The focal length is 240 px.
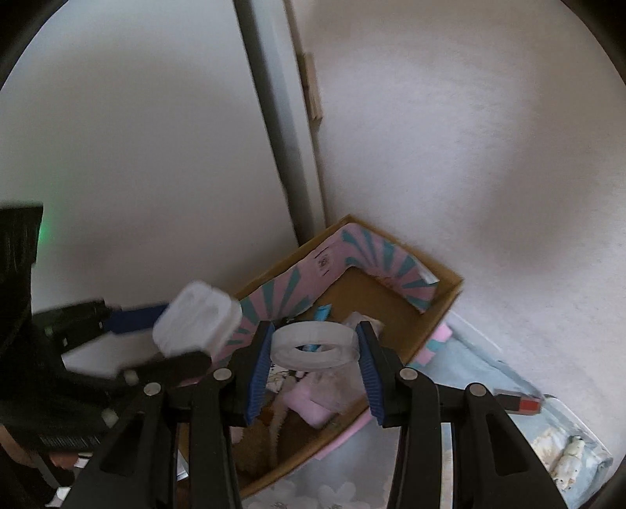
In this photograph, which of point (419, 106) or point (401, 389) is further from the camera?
point (419, 106)

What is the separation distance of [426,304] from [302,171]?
0.256m

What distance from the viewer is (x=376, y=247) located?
0.337m

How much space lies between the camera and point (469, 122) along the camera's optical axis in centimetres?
14.8

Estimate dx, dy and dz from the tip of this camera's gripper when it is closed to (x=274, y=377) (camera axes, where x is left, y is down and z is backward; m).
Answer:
(0.057, 0.133, -0.190)

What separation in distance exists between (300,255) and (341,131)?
0.172 m

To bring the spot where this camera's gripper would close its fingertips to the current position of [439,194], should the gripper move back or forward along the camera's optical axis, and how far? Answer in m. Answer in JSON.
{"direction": "forward", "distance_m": 0.098}

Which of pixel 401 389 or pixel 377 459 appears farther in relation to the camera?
pixel 377 459

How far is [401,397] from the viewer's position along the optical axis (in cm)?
6.7

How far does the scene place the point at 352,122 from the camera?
0.779ft

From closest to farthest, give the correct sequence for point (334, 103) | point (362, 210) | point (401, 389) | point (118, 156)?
point (401, 389), point (118, 156), point (334, 103), point (362, 210)

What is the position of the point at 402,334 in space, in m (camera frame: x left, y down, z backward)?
(-0.136, 0.112, -0.342)

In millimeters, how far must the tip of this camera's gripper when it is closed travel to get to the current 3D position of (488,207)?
204

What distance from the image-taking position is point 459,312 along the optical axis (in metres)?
0.308

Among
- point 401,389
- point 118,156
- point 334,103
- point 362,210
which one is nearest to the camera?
point 401,389

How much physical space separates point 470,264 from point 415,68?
8.89 inches

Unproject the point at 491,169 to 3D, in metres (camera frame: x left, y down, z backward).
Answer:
(-0.161, -0.082, -0.162)

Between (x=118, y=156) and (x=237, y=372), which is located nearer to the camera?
(x=237, y=372)

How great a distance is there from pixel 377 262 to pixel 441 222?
129mm

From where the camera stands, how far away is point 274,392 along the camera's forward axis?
1.026 feet

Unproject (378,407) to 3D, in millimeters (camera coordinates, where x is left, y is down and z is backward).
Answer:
(-22, 50, -69)

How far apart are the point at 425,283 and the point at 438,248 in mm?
53

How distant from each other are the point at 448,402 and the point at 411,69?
0.233 m

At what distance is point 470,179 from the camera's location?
0.612 ft

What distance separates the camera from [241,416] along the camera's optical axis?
6.1cm

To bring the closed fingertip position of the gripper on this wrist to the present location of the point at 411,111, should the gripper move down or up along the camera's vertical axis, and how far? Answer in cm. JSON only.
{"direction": "up", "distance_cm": 17.7}

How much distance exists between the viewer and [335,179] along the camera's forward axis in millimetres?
327
